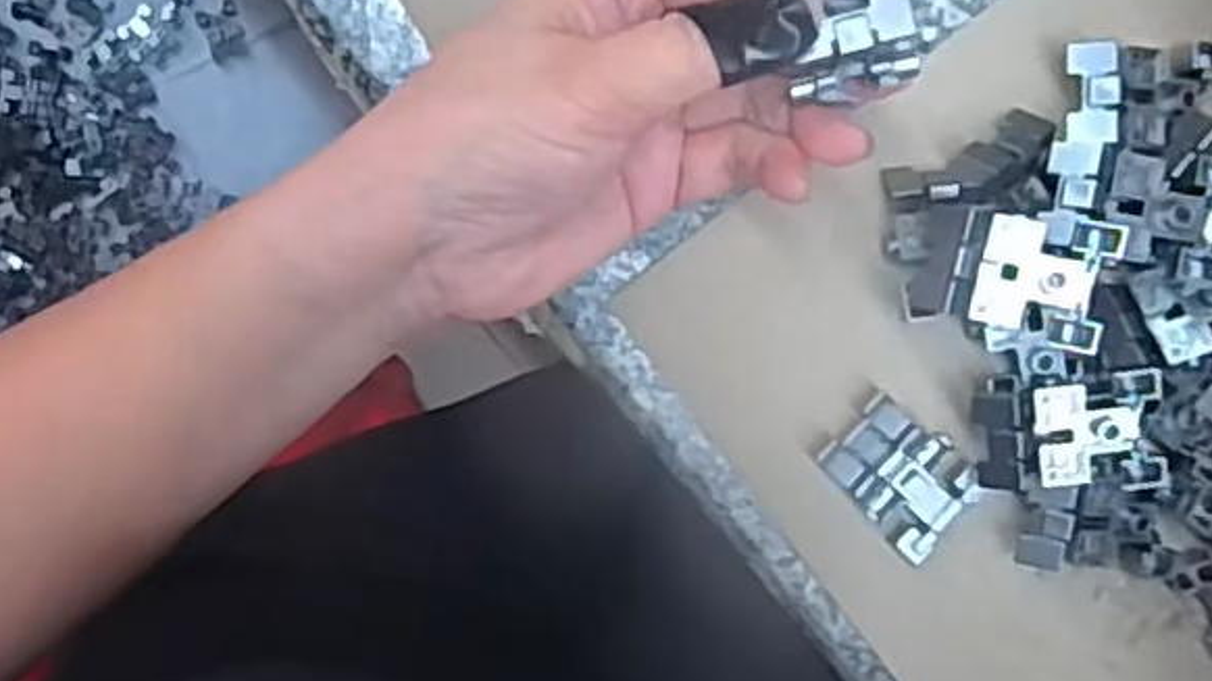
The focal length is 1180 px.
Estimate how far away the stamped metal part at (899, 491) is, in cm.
33.5
